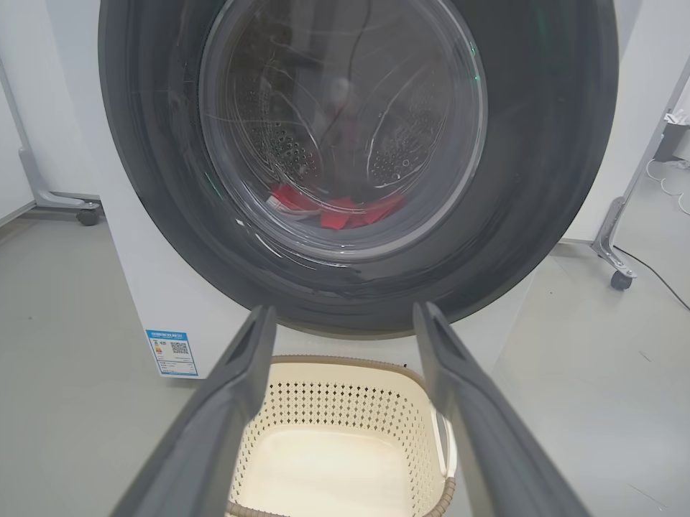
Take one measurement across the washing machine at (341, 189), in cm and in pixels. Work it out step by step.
Physical size: about 49.1 cm
Edge pixels: (100, 189), (588, 189)
Size in the image = 588 - 100 = 488 px
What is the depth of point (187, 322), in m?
0.502
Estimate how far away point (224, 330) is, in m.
0.505
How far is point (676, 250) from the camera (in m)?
1.168
